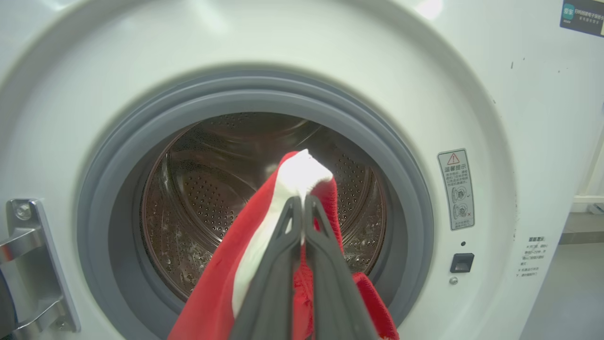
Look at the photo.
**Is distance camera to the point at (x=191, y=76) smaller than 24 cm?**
yes

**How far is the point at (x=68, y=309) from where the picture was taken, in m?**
Somewhere near 0.215 m.

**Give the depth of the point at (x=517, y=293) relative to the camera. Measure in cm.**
It's about 22.1 cm away.

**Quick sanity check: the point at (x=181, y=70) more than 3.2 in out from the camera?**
yes

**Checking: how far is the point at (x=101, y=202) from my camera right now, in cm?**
Roughly 18.9 cm.

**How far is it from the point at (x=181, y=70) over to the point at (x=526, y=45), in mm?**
Straight line: 244 mm.

